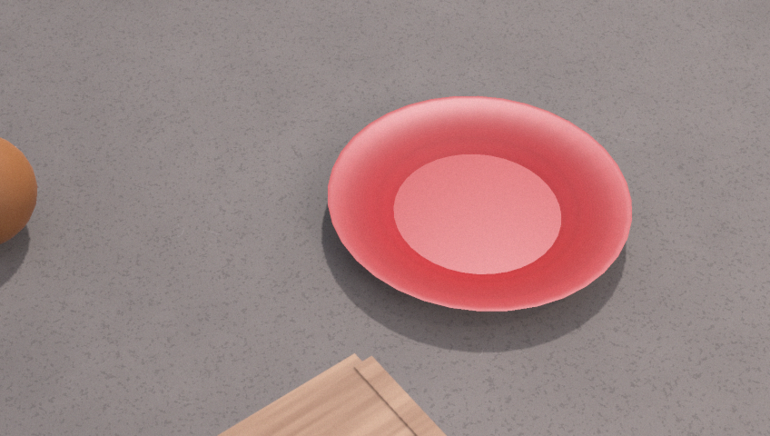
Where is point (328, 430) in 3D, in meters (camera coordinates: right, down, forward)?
(-0.014, 0.051, 0.268)

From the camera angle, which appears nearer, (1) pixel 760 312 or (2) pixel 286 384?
(2) pixel 286 384

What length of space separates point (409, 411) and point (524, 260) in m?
0.289

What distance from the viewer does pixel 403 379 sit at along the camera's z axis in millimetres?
507

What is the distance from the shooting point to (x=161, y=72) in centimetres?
65.7

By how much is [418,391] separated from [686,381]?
0.122 m

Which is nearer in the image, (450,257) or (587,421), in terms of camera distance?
(587,421)

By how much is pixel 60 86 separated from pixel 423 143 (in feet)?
0.707

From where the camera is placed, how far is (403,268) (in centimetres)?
53.7

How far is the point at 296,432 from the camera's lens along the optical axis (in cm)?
26.7

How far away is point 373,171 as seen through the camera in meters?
0.585

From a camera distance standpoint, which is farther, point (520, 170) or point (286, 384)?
point (520, 170)

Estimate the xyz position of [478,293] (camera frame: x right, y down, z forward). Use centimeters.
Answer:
(4.4, 3.6, 52.5)

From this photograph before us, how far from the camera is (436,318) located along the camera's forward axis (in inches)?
20.93

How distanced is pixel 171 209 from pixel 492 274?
0.556 feet

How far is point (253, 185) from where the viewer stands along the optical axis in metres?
0.592

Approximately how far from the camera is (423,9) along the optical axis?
0.704m
